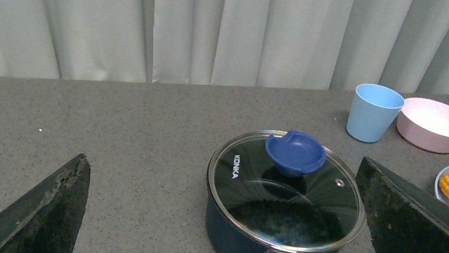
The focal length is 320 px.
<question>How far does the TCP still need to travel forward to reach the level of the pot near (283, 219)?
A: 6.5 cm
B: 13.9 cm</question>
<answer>B</answer>
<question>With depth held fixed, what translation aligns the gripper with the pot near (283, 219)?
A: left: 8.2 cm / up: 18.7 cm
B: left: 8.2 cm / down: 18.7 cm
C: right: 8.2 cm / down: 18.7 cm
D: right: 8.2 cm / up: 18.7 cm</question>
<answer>C</answer>
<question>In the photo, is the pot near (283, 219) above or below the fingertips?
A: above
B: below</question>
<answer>B</answer>
